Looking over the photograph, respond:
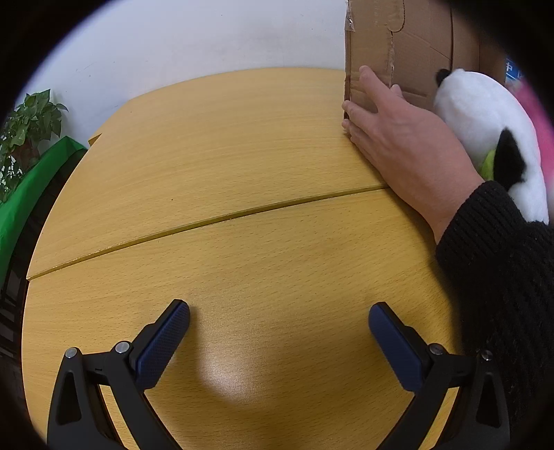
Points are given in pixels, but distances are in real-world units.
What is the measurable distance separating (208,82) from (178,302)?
0.53 meters

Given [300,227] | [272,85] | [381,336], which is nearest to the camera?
[381,336]

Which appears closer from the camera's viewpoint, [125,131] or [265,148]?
[265,148]

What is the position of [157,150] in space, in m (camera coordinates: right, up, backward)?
(-0.146, 0.107, -0.211)

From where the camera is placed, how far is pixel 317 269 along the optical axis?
138 mm

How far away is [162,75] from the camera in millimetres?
413

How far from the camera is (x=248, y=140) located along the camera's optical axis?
213mm

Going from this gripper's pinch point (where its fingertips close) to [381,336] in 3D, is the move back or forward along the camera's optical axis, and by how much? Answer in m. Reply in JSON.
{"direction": "back", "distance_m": 0.038}

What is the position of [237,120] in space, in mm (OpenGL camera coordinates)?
(-53, 155, -244)

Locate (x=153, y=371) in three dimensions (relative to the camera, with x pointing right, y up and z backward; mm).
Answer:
(-52, -55, -64)

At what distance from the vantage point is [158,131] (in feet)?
0.80

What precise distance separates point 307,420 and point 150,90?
754mm

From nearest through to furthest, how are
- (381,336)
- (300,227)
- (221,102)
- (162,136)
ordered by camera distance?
(381,336) → (300,227) → (162,136) → (221,102)

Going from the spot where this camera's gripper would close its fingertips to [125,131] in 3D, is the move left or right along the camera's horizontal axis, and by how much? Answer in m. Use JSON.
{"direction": "left", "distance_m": 0.266}

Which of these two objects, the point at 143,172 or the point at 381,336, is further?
the point at 143,172

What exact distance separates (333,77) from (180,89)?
38.5 centimetres

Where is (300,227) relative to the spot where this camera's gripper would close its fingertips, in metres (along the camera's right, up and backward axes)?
(0.016, 0.043, -0.024)

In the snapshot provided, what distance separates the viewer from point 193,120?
0.25m

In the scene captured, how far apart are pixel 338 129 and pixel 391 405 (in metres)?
0.28

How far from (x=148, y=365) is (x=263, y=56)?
717mm

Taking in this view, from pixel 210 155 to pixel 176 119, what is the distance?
14.8 cm

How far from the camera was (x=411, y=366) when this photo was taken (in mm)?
58

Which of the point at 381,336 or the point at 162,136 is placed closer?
the point at 381,336

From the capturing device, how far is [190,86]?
391mm

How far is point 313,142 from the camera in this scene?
8.38 inches

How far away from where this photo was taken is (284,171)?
0.18 m

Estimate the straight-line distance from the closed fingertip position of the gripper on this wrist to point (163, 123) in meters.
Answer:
0.31
